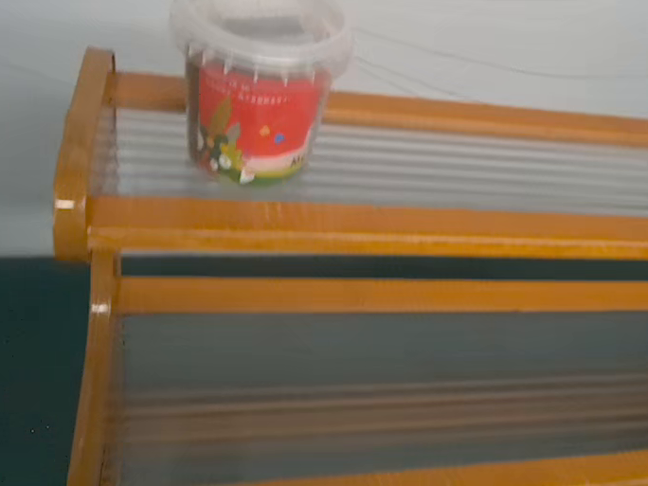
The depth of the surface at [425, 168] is 299 mm.
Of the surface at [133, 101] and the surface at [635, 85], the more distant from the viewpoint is the surface at [635, 85].
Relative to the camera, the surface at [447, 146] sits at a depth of 316 mm.
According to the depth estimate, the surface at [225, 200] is 257 mm from the camera.
